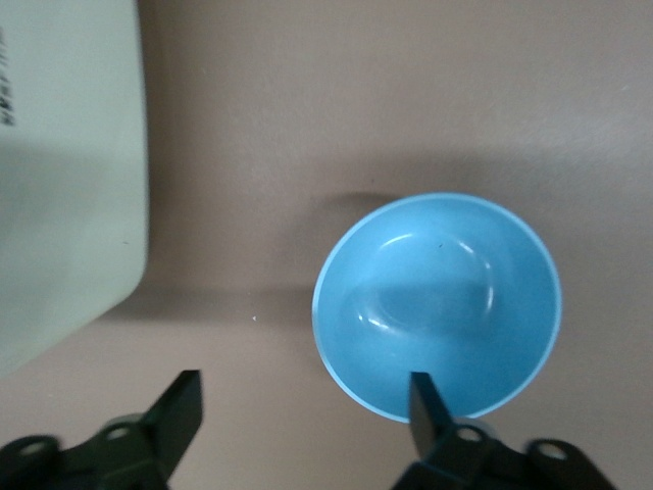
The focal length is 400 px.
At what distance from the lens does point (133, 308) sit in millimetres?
275

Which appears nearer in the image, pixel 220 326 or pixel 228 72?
pixel 228 72

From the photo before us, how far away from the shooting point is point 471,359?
249 millimetres

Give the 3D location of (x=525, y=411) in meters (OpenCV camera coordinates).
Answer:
(0.143, 0.119, 0.287)

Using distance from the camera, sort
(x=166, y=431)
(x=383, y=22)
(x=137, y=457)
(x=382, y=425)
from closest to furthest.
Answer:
(x=137, y=457), (x=166, y=431), (x=383, y=22), (x=382, y=425)

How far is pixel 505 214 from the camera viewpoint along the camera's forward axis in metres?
0.211

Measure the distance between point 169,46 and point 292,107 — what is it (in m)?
0.082

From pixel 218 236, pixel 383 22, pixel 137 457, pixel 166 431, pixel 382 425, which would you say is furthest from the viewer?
pixel 382 425

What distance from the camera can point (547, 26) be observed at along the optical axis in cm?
23.3

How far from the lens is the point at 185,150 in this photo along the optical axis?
25.2 cm

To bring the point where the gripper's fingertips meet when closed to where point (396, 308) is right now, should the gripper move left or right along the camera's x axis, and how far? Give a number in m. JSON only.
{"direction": "right", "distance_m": 0.054}

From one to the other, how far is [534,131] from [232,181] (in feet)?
0.634

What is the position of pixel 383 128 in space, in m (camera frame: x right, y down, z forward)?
(0.033, -0.076, 0.247)

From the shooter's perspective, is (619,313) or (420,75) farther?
(619,313)

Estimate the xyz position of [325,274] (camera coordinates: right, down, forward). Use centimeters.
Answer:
(-0.2, 1.3, 21.6)

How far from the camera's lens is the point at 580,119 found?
0.797 feet

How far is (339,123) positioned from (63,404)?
286 mm

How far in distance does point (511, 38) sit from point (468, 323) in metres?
0.177

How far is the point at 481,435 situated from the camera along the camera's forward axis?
10.7 cm

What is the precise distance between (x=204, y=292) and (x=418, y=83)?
0.195 meters

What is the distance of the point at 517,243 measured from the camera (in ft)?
0.728

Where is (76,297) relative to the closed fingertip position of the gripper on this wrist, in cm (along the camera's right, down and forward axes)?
(-10.8, -4.0, 1.9)

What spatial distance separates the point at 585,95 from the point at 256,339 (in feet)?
0.865

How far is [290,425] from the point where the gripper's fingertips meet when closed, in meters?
0.146

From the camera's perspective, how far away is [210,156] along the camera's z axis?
0.252 metres

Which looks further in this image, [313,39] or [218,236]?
[218,236]

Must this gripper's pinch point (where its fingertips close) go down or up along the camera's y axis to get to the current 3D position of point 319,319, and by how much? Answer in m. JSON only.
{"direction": "up", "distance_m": 0.023}
